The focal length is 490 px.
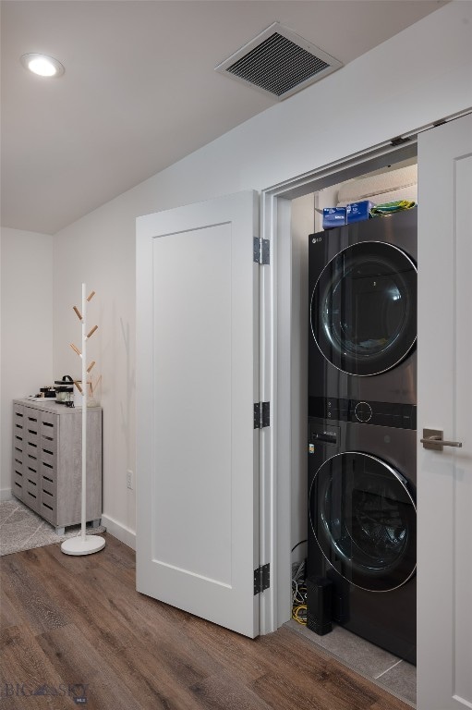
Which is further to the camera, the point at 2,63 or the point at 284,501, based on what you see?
the point at 284,501

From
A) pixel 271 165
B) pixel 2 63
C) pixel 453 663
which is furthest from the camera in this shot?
pixel 271 165

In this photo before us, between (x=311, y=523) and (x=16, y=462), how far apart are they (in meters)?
3.01

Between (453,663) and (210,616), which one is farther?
(210,616)

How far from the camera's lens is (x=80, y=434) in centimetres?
372

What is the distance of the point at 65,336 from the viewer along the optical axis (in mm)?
4527

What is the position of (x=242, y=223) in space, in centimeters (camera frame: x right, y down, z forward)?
(3, -61, 230)

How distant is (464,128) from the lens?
1585mm

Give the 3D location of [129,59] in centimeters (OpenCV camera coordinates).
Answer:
(-42, -115, 193)

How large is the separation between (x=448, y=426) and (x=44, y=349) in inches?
159

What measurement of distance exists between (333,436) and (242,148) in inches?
58.9

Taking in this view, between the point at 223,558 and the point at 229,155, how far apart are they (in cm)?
202

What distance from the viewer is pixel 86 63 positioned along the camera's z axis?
196 centimetres

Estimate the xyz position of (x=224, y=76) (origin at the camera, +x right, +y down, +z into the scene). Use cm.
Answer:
(-5, -114, 203)

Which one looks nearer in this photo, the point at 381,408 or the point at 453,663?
the point at 453,663

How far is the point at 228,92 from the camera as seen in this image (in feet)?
7.12

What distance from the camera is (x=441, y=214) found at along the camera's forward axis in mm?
1654

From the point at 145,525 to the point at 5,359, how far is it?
8.53 feet

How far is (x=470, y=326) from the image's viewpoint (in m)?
1.59

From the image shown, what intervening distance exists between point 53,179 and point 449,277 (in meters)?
2.68

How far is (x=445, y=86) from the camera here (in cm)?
163

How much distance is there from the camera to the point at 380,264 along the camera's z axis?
85.1 inches

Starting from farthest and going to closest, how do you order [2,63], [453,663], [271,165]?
[271,165] > [2,63] > [453,663]
